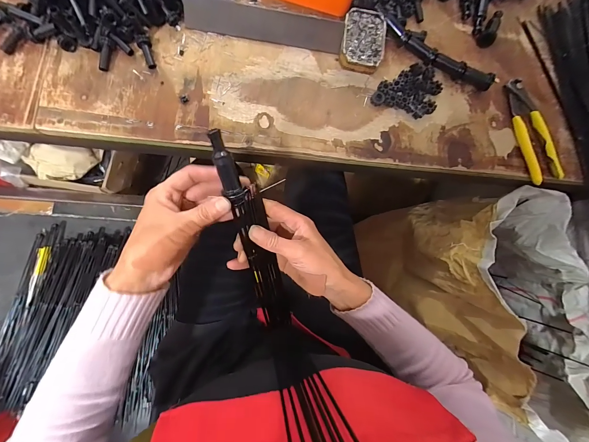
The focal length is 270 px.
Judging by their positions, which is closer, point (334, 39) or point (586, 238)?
point (334, 39)

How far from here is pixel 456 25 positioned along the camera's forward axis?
42.9 cm

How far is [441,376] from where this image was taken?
335 millimetres

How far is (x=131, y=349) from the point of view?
0.30 m

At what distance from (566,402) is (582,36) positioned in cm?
61.8

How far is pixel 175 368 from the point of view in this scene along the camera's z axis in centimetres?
40.8

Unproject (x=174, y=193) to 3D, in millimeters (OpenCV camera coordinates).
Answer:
(-124, -29, 279)

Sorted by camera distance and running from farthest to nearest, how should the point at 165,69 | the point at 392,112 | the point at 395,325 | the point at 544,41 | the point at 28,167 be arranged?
the point at 28,167
the point at 544,41
the point at 392,112
the point at 165,69
the point at 395,325

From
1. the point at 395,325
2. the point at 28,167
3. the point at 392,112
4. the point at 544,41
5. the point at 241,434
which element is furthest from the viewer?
the point at 28,167

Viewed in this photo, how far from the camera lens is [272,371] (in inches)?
11.60

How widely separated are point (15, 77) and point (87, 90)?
0.275 ft

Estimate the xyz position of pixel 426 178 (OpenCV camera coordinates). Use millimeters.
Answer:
(436, -139, 888)

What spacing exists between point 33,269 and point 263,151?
107.0 cm

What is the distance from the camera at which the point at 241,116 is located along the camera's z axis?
14.49 inches

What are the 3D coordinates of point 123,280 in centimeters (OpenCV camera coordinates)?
(-16.3, 5.6, 25.6)

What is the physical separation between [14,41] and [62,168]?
529 mm

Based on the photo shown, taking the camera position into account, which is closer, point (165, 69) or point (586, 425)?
point (165, 69)

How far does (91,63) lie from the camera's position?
0.35m

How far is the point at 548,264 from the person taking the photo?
47.4 centimetres

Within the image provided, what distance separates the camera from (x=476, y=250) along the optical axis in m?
0.44

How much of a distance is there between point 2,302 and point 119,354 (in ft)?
3.33

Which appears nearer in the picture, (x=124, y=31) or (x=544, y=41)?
(x=124, y=31)

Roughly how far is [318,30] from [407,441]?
46.9 centimetres
